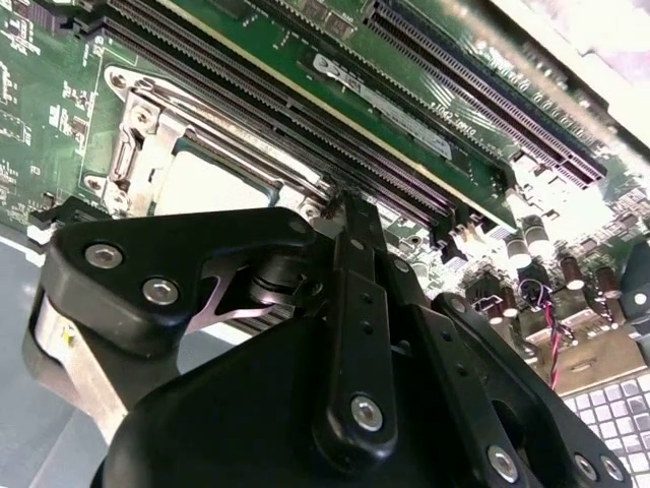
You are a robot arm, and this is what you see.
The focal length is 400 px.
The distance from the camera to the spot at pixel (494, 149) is 14 centimeters.
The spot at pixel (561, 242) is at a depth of 16 centimeters.
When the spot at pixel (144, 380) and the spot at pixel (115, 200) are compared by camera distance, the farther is the spot at pixel (115, 200).
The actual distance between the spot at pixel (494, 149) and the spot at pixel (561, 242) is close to 5 centimeters.
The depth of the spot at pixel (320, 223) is 14 centimeters.
